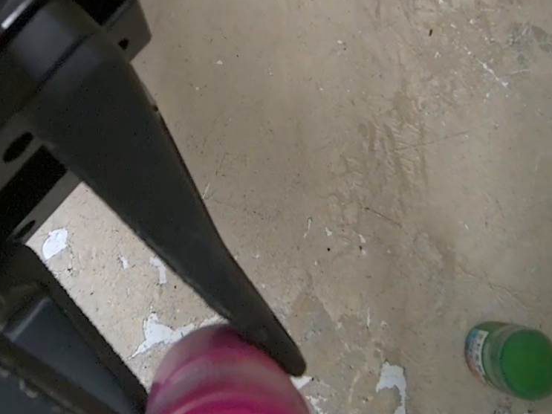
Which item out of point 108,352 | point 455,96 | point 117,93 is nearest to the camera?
point 117,93

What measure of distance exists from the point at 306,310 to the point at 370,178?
8.2cm

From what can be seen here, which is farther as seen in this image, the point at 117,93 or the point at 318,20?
the point at 318,20

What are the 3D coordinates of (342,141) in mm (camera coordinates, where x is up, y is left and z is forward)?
(38, -39, 308)

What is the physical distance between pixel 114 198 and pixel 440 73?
27.7 centimetres

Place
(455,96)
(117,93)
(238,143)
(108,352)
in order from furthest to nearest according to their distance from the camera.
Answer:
(455,96), (238,143), (108,352), (117,93)

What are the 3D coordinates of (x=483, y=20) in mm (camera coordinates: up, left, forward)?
(114, -132, 334)

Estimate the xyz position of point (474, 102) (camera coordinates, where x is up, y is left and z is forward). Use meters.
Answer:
(0.062, -0.122, 0.326)

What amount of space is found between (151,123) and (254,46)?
22.7cm

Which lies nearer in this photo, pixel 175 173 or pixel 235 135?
pixel 175 173

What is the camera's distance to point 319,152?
0.30 meters

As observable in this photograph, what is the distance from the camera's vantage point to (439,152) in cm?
31.8

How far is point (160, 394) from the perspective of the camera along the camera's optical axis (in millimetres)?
94

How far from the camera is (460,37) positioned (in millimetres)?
329

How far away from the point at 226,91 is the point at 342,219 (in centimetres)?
10.0

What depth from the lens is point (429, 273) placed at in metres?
0.31

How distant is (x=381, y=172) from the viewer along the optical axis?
310 millimetres

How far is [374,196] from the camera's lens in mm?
307

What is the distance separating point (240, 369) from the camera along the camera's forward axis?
93 mm

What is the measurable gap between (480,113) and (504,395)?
15.5 centimetres

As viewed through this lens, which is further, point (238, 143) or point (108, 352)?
point (238, 143)

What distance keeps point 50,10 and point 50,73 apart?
11 millimetres

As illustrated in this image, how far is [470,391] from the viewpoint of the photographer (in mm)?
304
